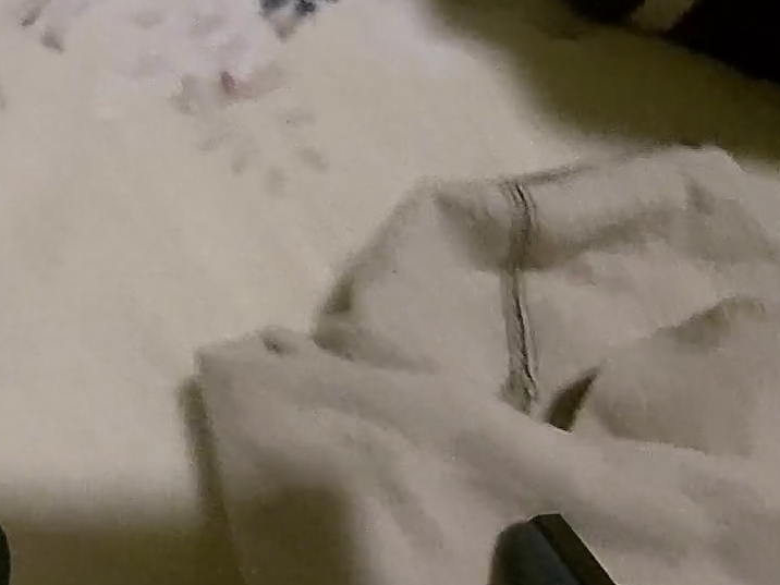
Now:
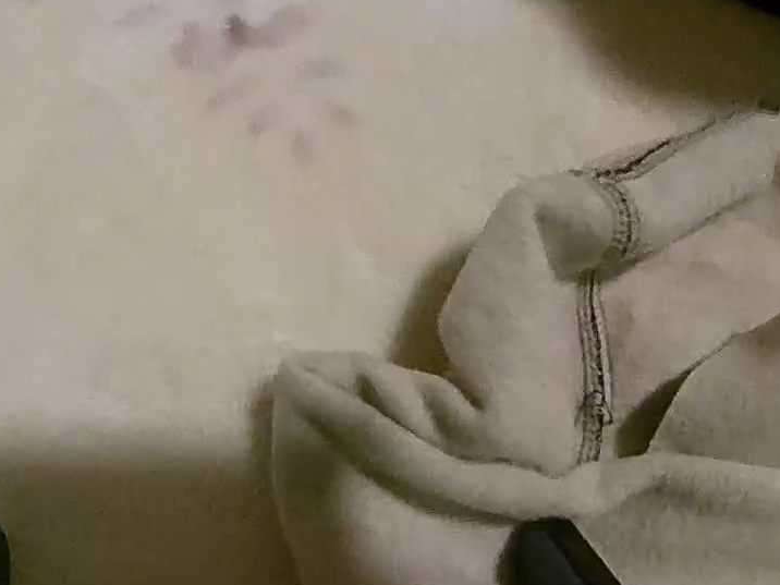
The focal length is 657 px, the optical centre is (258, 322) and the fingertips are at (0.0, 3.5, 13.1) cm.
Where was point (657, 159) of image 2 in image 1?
[570, 177]
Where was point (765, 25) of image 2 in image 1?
[705, 70]
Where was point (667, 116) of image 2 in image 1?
[596, 153]
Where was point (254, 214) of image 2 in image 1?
[235, 238]
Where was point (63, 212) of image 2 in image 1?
[79, 232]
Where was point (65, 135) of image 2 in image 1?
[83, 168]
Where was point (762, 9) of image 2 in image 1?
[705, 54]
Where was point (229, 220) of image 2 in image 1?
[214, 243]
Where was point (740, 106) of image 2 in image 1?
[663, 142]
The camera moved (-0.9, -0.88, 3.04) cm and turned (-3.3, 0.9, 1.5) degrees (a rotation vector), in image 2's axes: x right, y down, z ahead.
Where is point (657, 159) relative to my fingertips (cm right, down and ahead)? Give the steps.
In image 1: (570, 177)
Lens distortion: too large to triangulate
Depth ≈ 11.7 cm
Right of the camera ≈ 8.4 cm
Down from the camera ≈ -3.4 cm
From the fingertips = (right, down, depth) − fingertips = (8.4, -3.4, 11.7) − (0.0, 3.5, 13.1) = (8.4, -6.9, -1.4) cm
Is that point where the fingertips would close? no
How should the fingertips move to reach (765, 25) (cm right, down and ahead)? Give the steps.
In image 1: (705, 70)
Lens distortion: too large to triangulate
Depth ≈ 15.1 cm
Right of the camera ≈ 16.6 cm
Down from the camera ≈ -9.7 cm
From the fingertips = (right, down, depth) − fingertips = (16.6, -9.7, 15.1) − (0.0, 3.5, 13.1) = (16.6, -13.2, 2.0) cm
Is that point where the fingertips would close? no
